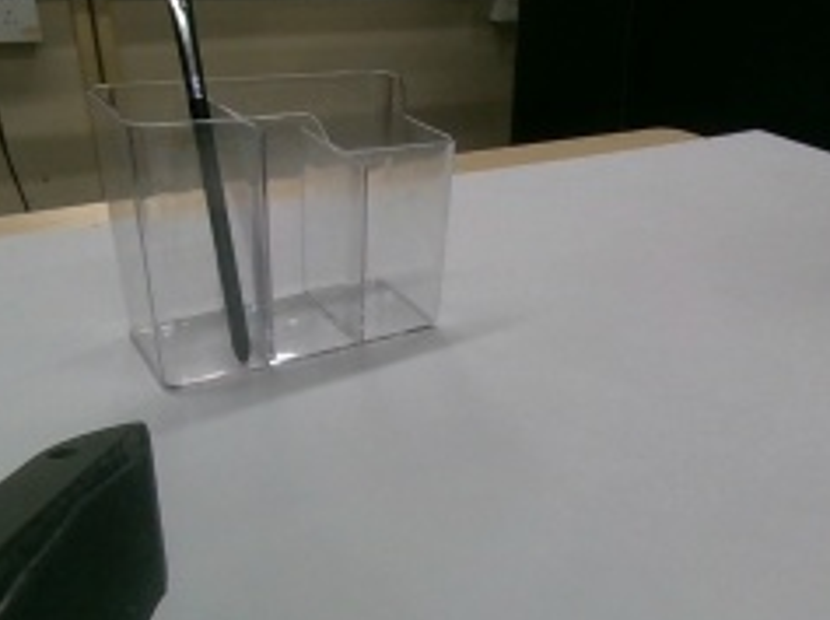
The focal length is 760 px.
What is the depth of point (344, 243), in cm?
29.9
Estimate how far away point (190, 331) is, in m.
0.28
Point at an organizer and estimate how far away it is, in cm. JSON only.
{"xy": [334, 166], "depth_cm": 27.9}
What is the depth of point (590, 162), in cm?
59.5
